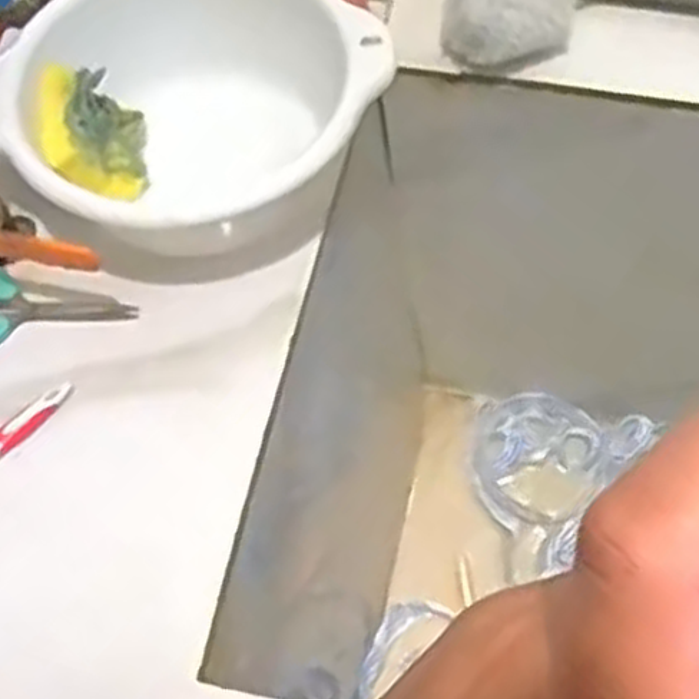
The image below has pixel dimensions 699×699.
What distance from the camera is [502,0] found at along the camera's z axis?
2.076 feet

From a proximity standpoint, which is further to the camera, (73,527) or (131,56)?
(131,56)

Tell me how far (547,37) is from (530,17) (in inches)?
0.76

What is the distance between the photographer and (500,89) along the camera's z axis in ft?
2.25

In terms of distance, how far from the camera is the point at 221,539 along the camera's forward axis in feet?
1.73

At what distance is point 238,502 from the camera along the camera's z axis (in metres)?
0.54

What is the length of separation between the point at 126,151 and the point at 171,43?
0.240 feet

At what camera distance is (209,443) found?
0.55 meters

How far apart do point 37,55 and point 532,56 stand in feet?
0.99

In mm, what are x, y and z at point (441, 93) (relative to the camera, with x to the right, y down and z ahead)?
(64, -177, 712)

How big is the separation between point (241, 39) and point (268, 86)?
0.03 m

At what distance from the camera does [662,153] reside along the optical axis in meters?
0.67

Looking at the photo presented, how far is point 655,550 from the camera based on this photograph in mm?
131

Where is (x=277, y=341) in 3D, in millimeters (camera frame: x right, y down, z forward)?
(-40, -4, 577)

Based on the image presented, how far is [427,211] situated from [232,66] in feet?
0.73

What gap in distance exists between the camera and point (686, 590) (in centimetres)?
13.0

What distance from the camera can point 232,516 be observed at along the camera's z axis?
53.2cm

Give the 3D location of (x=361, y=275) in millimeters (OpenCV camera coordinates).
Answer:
(10, -59, 826)

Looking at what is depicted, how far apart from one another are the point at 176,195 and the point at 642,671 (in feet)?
1.80
